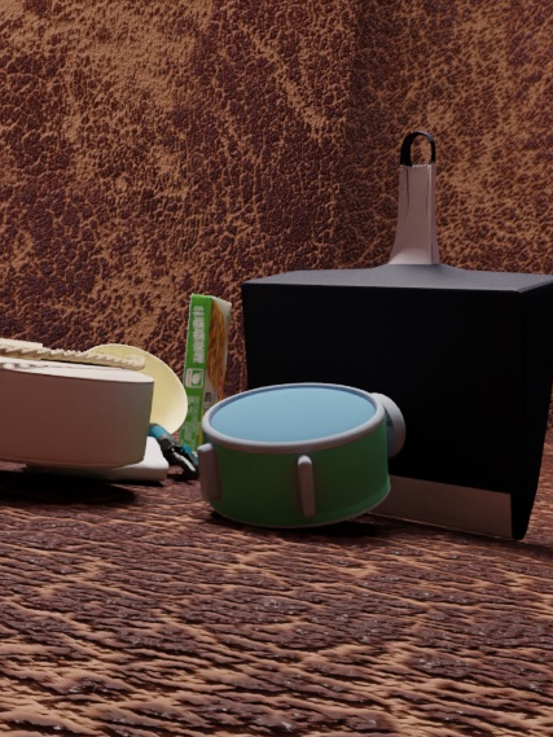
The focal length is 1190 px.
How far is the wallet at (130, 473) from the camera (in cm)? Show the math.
Endpoints: (25, 466), (168, 472)
Actual size: about 11.7 cm
Size in the image = sqrt((168 - 25)^2 + (472 - 466)^2) = 143 px
Distance = focal length * actual size / size in the image = 1190 * 11.7 / 143 = 97.4 cm
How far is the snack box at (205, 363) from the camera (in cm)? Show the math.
Endpoints: (209, 296), (195, 449)
Actual size: about 16.2 cm
Size in the image = sqrt((209 - 195)^2 + (449 - 296)^2) = 154 px
Distance = focal length * actual size / size in the image = 1190 * 16.2 / 154 = 125.2 cm
